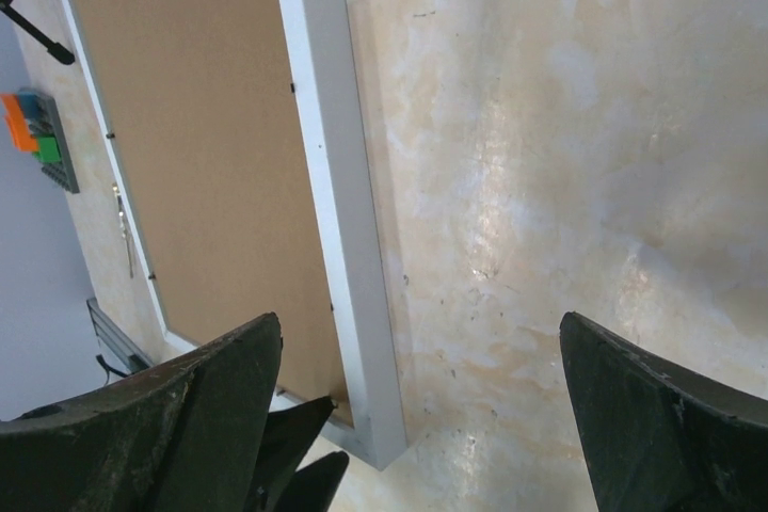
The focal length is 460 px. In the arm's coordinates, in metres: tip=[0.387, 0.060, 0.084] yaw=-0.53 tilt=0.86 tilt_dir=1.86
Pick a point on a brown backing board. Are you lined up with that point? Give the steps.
Brown backing board: pixel (189, 56)
Where the gripper would land if lowered straight down: (526, 268)
Gap right in the image ≈ -0.244 m
Gap up in the image ≈ 0.097 m
Image right, in the arm's axes = (cos(yaw), sin(yaw)) = (cos(-0.53), sin(-0.53)) = (0.863, -0.506)
Image up, in the arm's axes = (-sin(yaw), cos(yaw)) = (0.506, 0.863)
Move = gap right × image right + gap up × image up = -0.244 × (0.863, -0.506) + 0.097 × (0.506, 0.863) = (-0.161, 0.207) m
Goal = tip + move = (0.387, 0.060) + (-0.161, 0.207) = (0.226, 0.267) m
Distance to move = √((-0.161)² + 0.207²) = 0.262 m
Lined up (within 0.02 m)? 0.262 ≥ 0.02, so no
